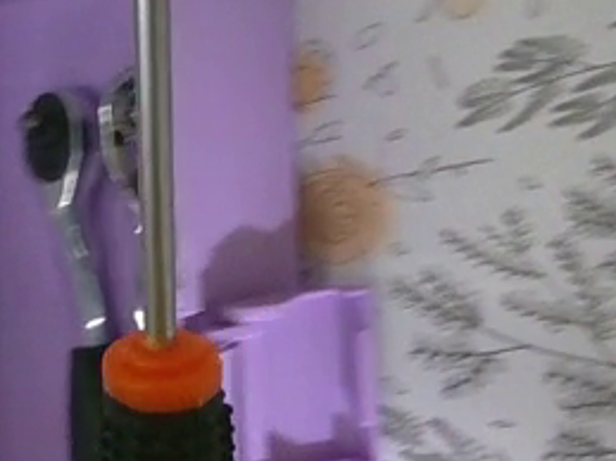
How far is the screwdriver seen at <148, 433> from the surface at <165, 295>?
approx 0.5 inches

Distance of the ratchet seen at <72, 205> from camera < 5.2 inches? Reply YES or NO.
NO

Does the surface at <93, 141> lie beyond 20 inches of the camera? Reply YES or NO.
NO

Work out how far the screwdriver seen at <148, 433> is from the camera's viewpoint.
3.2 inches.

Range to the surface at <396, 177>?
Somewhere near 9.9 inches.

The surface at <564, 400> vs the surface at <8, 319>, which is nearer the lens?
Closer: the surface at <564, 400>

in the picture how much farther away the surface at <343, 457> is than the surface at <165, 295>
6.7 inches more distance.

